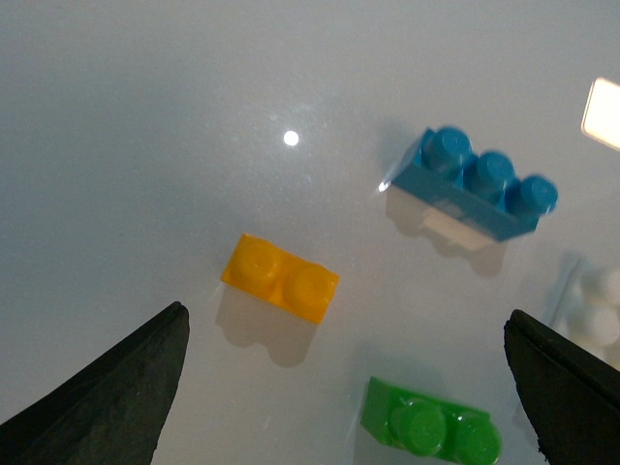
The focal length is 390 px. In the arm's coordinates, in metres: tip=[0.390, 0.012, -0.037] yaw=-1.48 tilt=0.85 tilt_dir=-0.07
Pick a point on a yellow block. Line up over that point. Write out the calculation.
Yellow block: pixel (263, 270)
Where the gripper would land: (276, 344)
Gap right in the image ≈ -0.015 m
Gap up in the image ≈ 0.034 m
Image right, in the arm's axes = (cos(yaw), sin(yaw)) = (cos(-1.48), sin(-1.48)) = (0.091, -0.996)
Image up, in the arm's axes = (-sin(yaw), cos(yaw)) = (0.996, 0.091)
Move = gap right × image right + gap up × image up = -0.015 × (0.091, -0.996) + 0.034 × (0.996, 0.091) = (0.032, 0.018) m
New position = tip + move = (0.390, 0.012) + (0.032, 0.018) = (0.422, 0.030) m
Length of the move = √(0.032² + 0.018²) = 0.037 m
Lined up before the move (within 0.02 m)? 0.037 ≥ 0.02, so no
